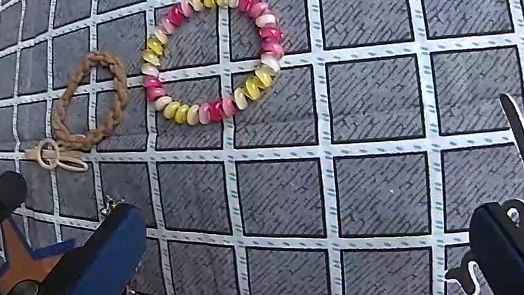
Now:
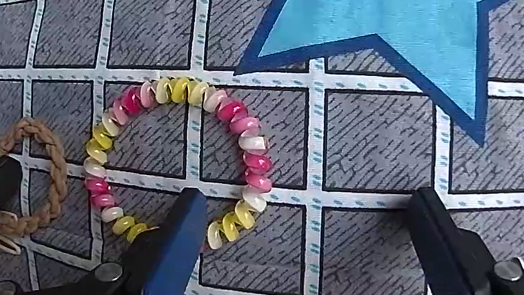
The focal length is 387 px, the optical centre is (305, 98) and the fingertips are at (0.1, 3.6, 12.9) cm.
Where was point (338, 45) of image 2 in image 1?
out of view
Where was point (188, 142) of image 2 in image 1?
[220, 35]
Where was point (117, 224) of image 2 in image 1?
[167, 109]
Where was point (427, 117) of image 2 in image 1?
out of view
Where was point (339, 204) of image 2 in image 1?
[338, 58]
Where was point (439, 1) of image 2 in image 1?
out of view
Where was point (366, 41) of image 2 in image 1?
out of view
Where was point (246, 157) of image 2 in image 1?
[262, 31]
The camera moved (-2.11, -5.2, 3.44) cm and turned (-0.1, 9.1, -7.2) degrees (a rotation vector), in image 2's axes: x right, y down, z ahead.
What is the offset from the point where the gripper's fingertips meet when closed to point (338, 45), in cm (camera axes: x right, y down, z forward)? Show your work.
Match in image 1: out of view, so can't triangulate
Estimated depth ~ 13.2 cm
Right of the camera = (x - centre x) * depth / focal length = (338 - 305) * 13.2 / 387 = 1.1 cm
Down from the camera = (y - centre y) * depth / focal length = (45 - 98) * 13.2 / 387 = -1.8 cm
From the fingertips = (right, down, depth) - fingertips = (1.1, -1.8, 13.2) - (0.1, 3.6, 12.9) = (1.0, -5.4, 0.3) cm
Between the fingers? no
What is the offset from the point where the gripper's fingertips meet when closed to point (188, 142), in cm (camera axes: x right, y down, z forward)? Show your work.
Match in image 1: (220, 35)
Lens distortion: small
Corrected for the turn = (220, 35) rotated by (0.1, -9.1, 7.2) degrees = (162, 17)
Shift in y = 17 - 142 = -125 px
Pixels from centre = 17 - 98 = -81 px
Depth = (focal length * move down - pixels from centre * move ahead) / shift = (387 * (-5.2) - (-81) * 3.44) / (-125) = (-2012.4 - (-278.64)) / (-125) = -1733.76 / (-125) = 13.9 cm
Right of the camera = (x - centre x) * depth / focal length = (188 - 305) * 13.9 / 387 = -4.2 cm
Down from the camera = (y - centre y) * depth / focal length = (142 - 98) * 13.9 / 387 = 1.6 cm
From the fingertips = (right, down, depth) - fingertips = (-4.2, 1.6, 13.9) - (0.1, 3.6, 12.9) = (-4.3, -2.0, 1.0) cm
Between the fingers? maybe
